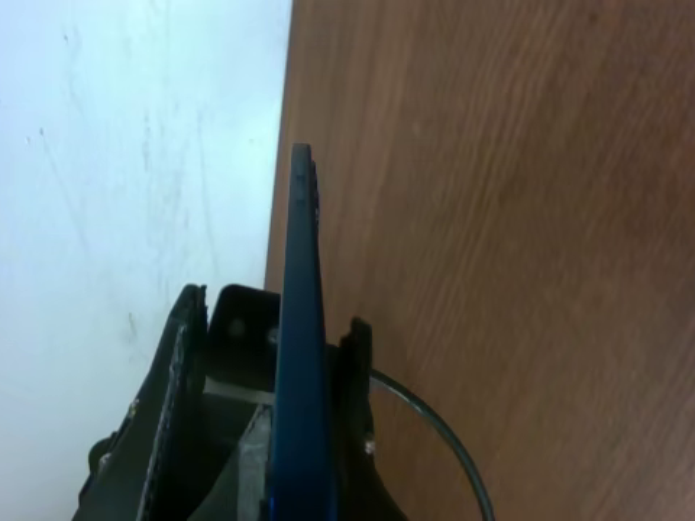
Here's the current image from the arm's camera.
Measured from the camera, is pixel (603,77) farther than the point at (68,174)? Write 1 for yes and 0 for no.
0
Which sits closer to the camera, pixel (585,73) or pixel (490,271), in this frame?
Pixel (585,73), by the look of it.
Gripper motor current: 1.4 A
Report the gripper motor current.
1.4 A
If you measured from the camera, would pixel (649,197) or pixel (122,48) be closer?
Pixel (649,197) is in front.
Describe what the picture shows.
A dark gripper holds or sits behind a thin, dark blue object seen edge-on, with a brown wood-grain surface on the right, a pale scuffed surface on the left and a dark cable curving at the bottom.
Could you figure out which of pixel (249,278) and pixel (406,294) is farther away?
Pixel (249,278) is deeper.
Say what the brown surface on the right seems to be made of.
It seems to be made of wood or a wood-look laminate.
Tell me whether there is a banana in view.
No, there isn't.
